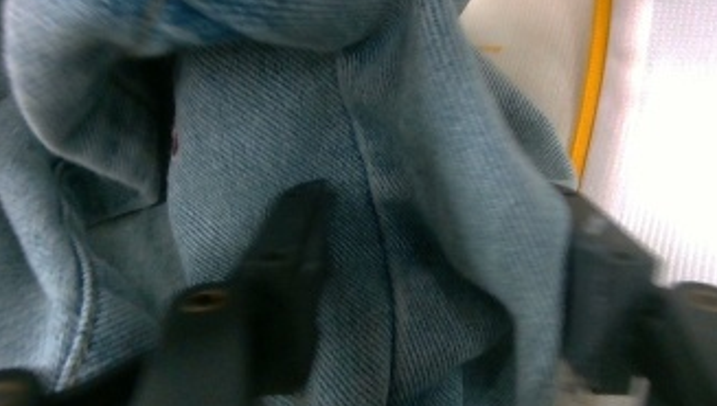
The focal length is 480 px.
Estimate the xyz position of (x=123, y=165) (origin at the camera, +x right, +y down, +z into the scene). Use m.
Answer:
(-0.048, -0.008, 0.101)

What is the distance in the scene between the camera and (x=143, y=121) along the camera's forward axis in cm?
10.2

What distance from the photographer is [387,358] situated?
0.09m

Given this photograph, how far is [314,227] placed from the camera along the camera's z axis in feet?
0.27

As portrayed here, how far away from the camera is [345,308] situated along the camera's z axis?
91 millimetres

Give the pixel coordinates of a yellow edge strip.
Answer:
(590, 62)

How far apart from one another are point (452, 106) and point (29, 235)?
0.287 feet

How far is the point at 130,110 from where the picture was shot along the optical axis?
100mm

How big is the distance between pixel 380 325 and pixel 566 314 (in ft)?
0.11

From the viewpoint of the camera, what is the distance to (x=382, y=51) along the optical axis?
3.46 inches

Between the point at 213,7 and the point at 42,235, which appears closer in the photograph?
the point at 213,7

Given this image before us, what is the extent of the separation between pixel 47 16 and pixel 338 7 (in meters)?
0.04

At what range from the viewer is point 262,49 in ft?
0.30

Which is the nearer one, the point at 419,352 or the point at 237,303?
the point at 237,303

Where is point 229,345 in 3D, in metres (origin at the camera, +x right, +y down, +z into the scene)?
(-0.016, 0.017, 0.060)

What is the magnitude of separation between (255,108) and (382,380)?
0.186 feet

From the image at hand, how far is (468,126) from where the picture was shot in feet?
0.25
